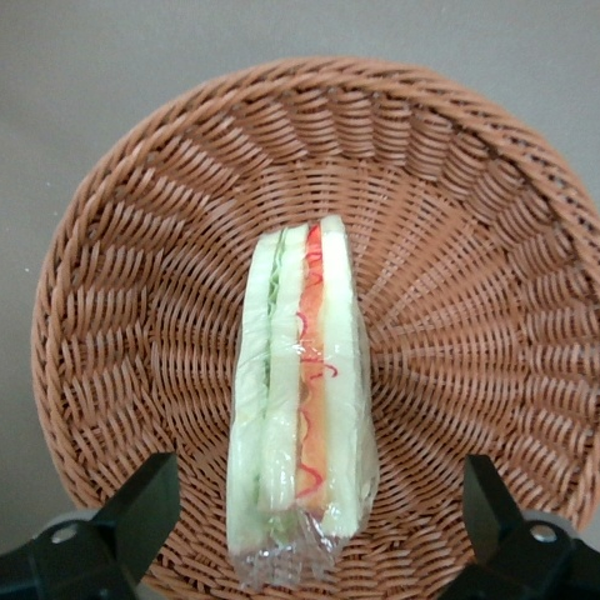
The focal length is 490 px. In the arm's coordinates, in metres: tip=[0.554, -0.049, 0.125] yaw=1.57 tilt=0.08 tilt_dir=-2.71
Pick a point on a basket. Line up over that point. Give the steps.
Basket: pixel (508, 213)
Going straight down, the gripper lands at: (327, 452)
Gap right in the image ≈ 0.085 m
Gap up in the image ≈ 0.090 m
Image right, in the arm's axes = (cos(yaw), sin(yaw)) = (cos(1.57), sin(1.57)) = (0.001, 1.000)
Image up, in the arm's axes = (-sin(yaw), cos(yaw)) = (-1.000, 0.001)
Move = gap right × image right + gap up × image up = 0.085 × (0.001, 1.000) + 0.090 × (-1.000, 0.001) = (-0.090, 0.085) m
Target = tip + move = (0.554, -0.049) + (-0.090, 0.085) = (0.464, 0.036) m
Distance to move = √((-0.090)² + 0.085²) = 0.124 m
Lined up already (within 0.02 m)? 0.124 ≥ 0.02, so no
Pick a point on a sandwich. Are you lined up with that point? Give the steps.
Sandwich: pixel (304, 400)
Going straight down, the gripper lands at: (327, 452)
Gap right in the image ≈ -0.009 m
Gap up in the image ≈ 0.016 m
Image right, in the arm's axes = (cos(yaw), sin(yaw)) = (cos(1.57), sin(1.57)) = (0.001, 1.000)
Image up, in the arm's axes = (-sin(yaw), cos(yaw)) = (-1.000, 0.001)
Move = gap right × image right + gap up × image up = -0.009 × (0.001, 1.000) + 0.016 × (-1.000, 0.001) = (-0.016, -0.009) m
Target = tip + move = (0.554, -0.049) + (-0.016, -0.009) = (0.538, -0.058) m
Distance to move = √((-0.016)² + (-0.009)²) = 0.018 m
Lined up (within 0.02 m)? 0.018 < 0.02, so yes
